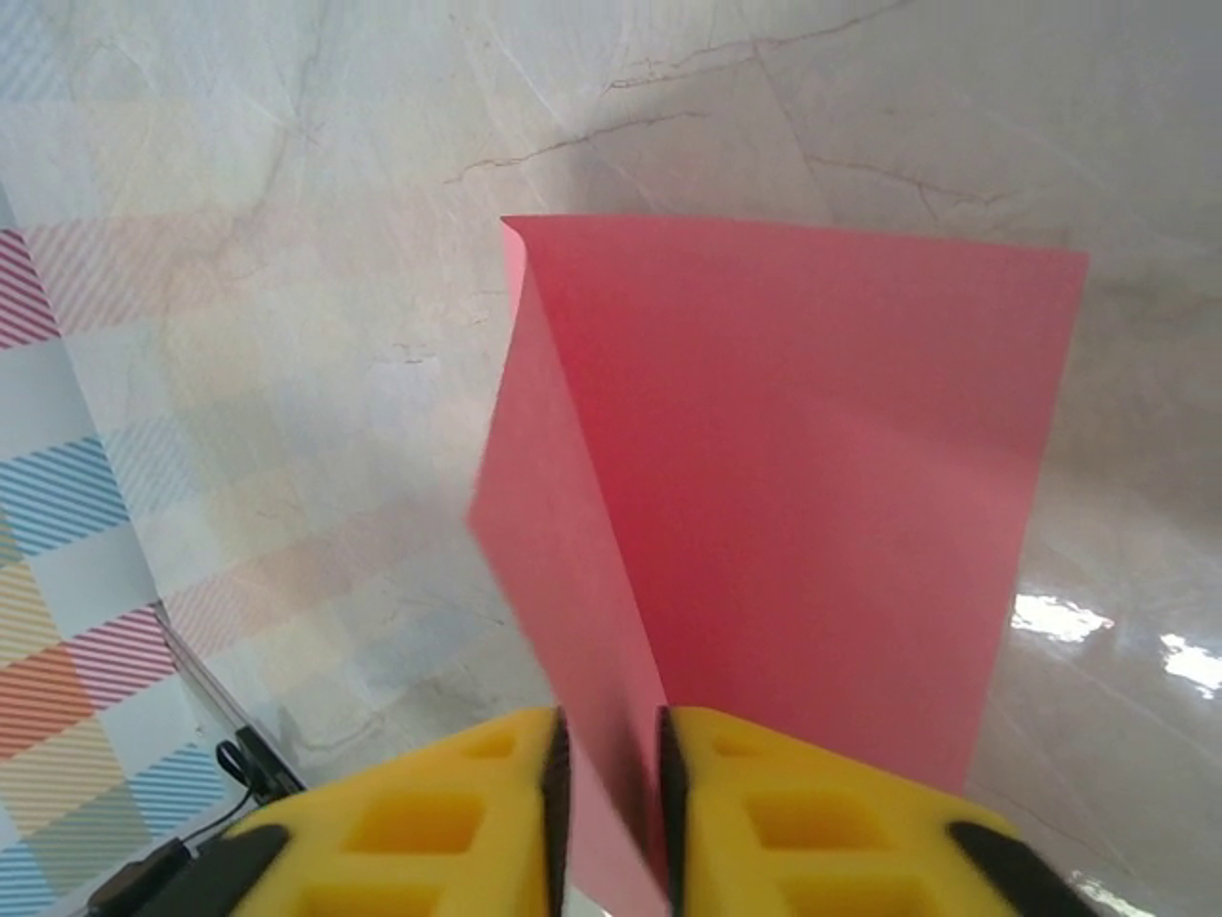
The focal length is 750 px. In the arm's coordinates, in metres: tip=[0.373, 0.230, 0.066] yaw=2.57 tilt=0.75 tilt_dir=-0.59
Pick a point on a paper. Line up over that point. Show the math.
Paper: pixel (821, 478)
Going straight down, the gripper lands at: (832, 560)
Error right in the image: about -0.003 m
Error up in the image: about 0.014 m
Image right, in the arm's axes = (cos(yaw), sin(yaw)) = (cos(2.57), sin(2.57)) = (-0.841, 0.541)
Image up, in the arm's axes = (-sin(yaw), cos(yaw)) = (-0.541, -0.841)
Move = error right * image right + error up * image up = -0.003 * (-0.841, 0.541) + 0.014 * (-0.541, -0.841) = (-0.005, -0.013) m
New position = tip + move = (0.373, 0.230) + (-0.005, -0.013) = (0.368, 0.217) m
Length of the move = sqrt((-0.005)^2 + (-0.013)^2) = 0.014 m
Lined up to begin with (within 0.02 m)? 0.014 < 0.02, so yes
